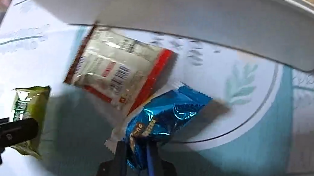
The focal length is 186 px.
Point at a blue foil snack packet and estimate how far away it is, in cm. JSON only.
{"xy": [165, 117], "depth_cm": 12.5}
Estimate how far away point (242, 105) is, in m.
0.150
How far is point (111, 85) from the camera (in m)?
0.176
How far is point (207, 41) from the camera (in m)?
0.166
